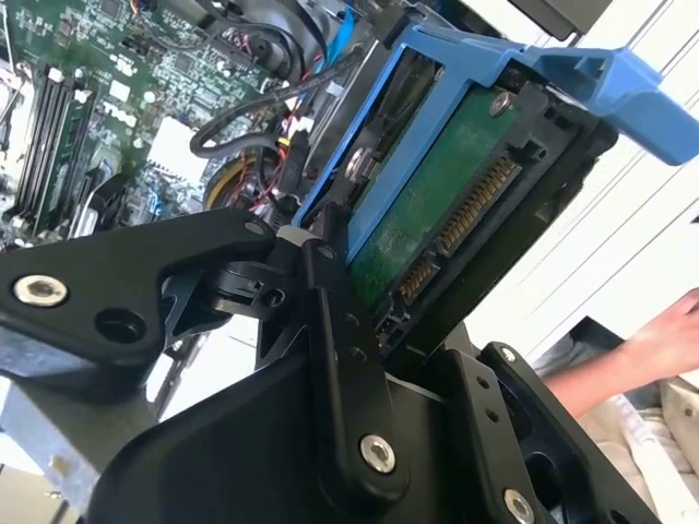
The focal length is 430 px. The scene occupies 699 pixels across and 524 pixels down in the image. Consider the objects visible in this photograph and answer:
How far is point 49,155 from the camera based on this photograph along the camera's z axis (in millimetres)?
353

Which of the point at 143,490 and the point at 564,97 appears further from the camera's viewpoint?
the point at 564,97

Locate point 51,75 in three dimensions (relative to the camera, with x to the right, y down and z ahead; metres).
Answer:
(-0.221, -0.138, 0.319)

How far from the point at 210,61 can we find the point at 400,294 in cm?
29.9

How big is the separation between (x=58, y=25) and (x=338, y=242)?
33.1 centimetres

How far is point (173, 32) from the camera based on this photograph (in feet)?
1.053

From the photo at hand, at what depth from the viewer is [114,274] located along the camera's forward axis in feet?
0.244

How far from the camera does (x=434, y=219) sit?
0.337ft

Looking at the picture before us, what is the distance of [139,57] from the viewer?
329 mm

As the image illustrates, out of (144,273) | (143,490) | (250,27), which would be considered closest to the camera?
(143,490)

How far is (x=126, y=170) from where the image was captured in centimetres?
37.5

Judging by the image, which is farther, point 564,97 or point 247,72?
point 247,72

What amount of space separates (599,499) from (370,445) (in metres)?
0.051

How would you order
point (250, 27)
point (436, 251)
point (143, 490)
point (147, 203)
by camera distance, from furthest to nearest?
point (147, 203) → point (250, 27) → point (436, 251) → point (143, 490)

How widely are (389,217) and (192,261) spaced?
0.056 meters

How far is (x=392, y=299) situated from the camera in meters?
0.108

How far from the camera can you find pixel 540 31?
187mm

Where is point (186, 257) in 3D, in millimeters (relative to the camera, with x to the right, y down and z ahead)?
(-33, -1, 87)

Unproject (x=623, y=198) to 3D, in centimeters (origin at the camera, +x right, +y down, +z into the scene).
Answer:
(26.0, -5.9, 40.5)

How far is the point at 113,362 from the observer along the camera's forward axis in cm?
6.2

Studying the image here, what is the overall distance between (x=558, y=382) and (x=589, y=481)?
729 millimetres

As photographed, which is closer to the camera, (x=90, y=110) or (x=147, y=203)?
(x=90, y=110)

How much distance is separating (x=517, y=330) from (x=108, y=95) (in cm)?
46.4
